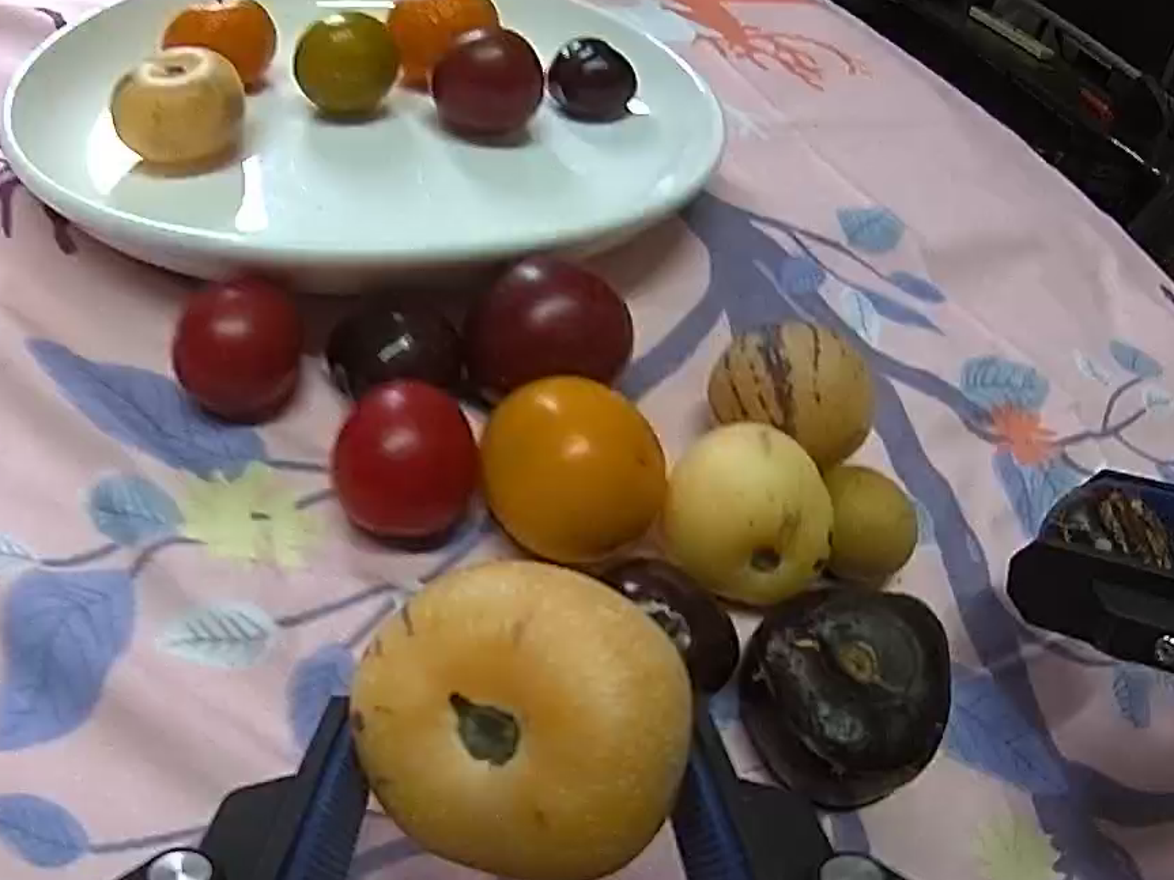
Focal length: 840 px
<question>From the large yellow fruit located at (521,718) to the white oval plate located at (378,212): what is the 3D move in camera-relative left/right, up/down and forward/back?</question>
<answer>4.2 cm to the left, 11.5 cm up, 14.7 cm forward</answer>
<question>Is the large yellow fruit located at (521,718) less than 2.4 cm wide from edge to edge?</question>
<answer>no</answer>
